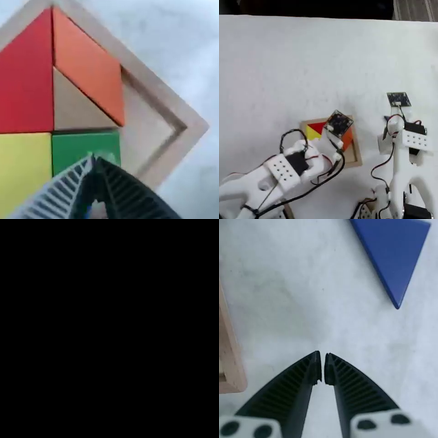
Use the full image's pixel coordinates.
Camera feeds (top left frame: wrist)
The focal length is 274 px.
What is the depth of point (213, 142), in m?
0.158
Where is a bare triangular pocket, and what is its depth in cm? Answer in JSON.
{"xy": [144, 125], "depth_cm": 15.4}
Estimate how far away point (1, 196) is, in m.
0.137
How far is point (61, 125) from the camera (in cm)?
14.2
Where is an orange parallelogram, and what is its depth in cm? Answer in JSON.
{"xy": [90, 67], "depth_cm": 14.6}
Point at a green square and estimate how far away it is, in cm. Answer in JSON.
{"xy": [81, 146], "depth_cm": 14.2}
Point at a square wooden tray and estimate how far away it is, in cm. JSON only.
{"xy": [184, 130], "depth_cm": 15.0}
